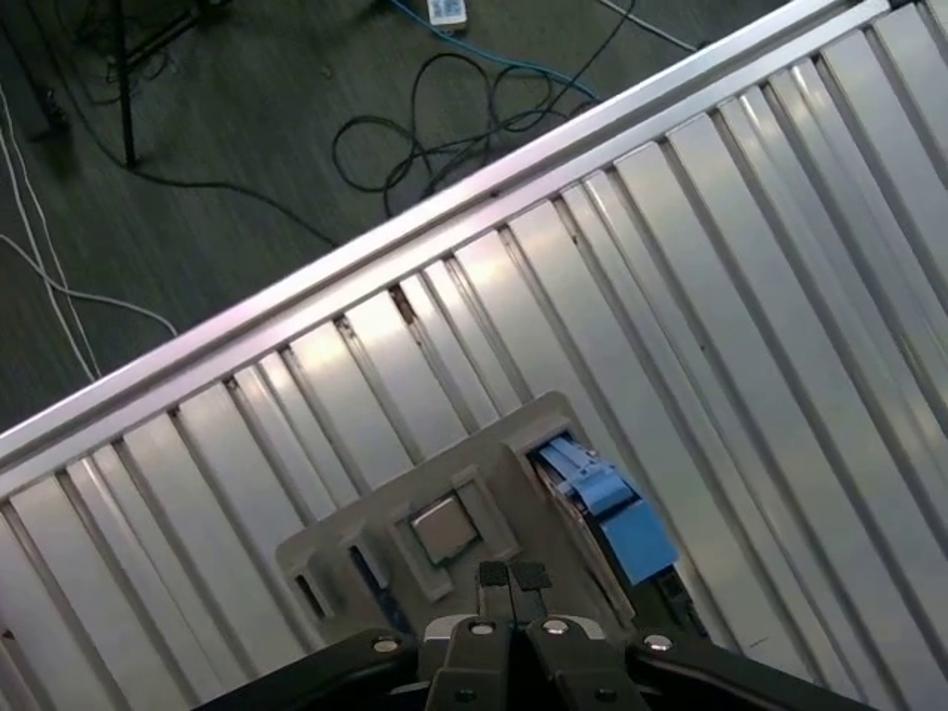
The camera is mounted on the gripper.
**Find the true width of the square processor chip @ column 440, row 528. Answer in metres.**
0.031 metres

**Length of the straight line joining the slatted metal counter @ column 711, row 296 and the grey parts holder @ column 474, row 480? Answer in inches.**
7.7 inches

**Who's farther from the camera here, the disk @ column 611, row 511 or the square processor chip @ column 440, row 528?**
the square processor chip

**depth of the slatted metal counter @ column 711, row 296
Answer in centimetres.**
38.5 centimetres

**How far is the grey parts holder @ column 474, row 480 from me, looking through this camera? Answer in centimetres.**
35.9 centimetres

